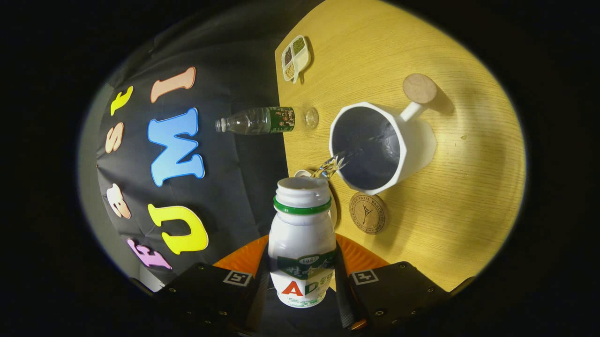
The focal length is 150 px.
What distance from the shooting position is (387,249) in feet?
0.654

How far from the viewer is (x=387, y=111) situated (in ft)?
0.261

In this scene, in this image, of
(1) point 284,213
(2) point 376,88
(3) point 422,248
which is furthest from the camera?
(2) point 376,88

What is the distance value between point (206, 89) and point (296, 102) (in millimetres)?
492

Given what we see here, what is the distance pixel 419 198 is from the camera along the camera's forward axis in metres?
0.148

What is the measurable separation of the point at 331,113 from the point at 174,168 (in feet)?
2.148

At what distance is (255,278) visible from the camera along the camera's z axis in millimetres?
66

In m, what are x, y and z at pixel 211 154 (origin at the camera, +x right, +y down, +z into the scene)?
(-0.383, -0.094, 0.546)

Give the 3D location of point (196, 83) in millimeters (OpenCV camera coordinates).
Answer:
(-518, -503, 464)

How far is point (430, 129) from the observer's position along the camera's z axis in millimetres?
111

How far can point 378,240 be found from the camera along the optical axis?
219mm

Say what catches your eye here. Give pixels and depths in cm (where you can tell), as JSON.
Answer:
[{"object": "small round lid", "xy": [303, 174]}, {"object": "white angular cup", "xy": [382, 145]}, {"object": "small white bottle", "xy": [301, 236], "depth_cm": 9.3}, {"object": "small white divided dish", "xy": [296, 57]}, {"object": "round cork coaster", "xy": [368, 212], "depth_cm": 22.5}, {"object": "wooden table", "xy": [468, 196]}]

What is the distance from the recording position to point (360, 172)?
0.419 feet

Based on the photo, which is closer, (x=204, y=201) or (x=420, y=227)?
(x=420, y=227)

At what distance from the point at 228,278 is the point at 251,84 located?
0.786 m

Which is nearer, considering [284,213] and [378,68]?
[284,213]

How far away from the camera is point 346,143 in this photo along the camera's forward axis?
0.439ft

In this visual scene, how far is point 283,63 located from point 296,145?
13.70 inches
